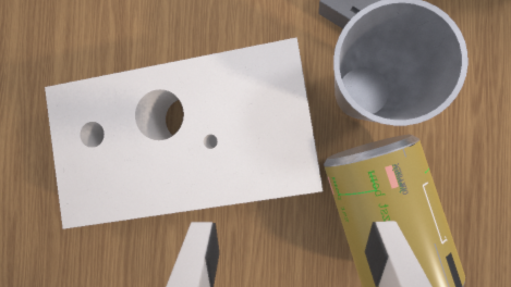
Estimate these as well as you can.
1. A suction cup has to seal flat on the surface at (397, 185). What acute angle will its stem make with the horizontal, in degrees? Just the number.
84
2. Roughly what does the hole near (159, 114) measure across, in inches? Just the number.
1.6
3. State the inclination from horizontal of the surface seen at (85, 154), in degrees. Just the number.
0
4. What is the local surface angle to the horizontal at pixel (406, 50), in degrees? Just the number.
84
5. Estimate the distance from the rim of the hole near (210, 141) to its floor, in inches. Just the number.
0.6
